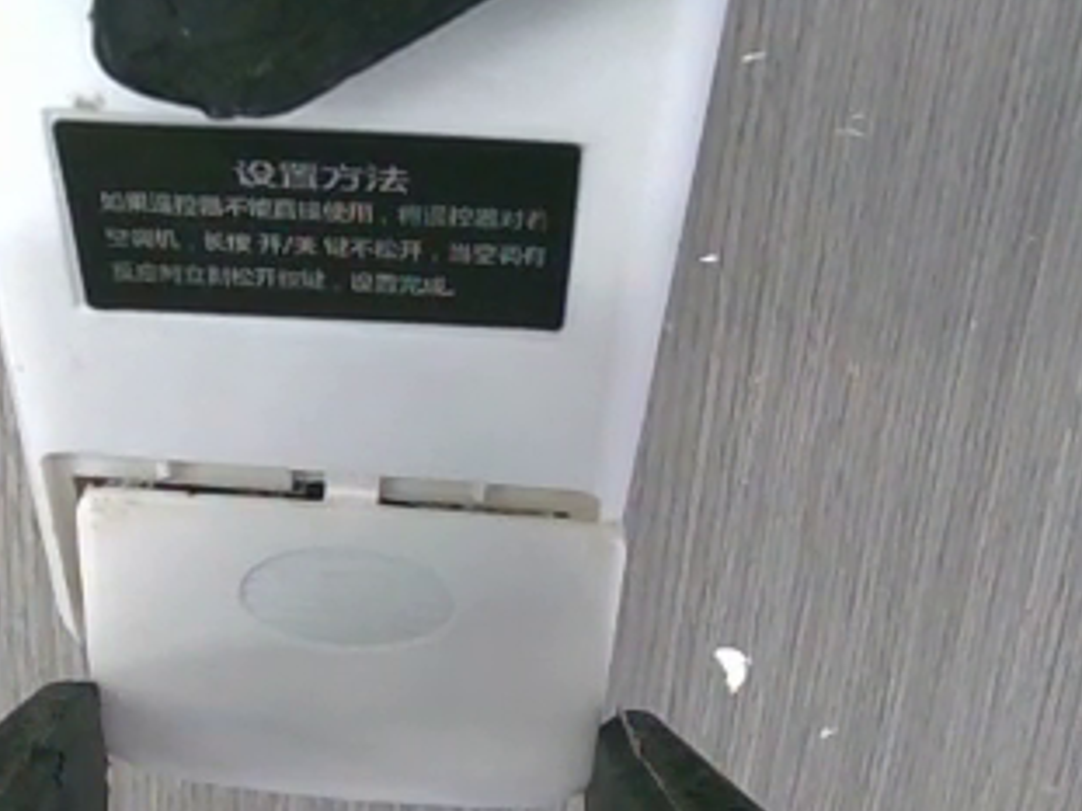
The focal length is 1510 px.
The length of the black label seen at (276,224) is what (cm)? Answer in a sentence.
From one end to the other, the black label seen at (276,224) is roughly 4 centimeters.
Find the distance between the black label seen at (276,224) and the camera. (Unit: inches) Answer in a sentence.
Measured from the camera, the black label seen at (276,224) is 4 inches away.
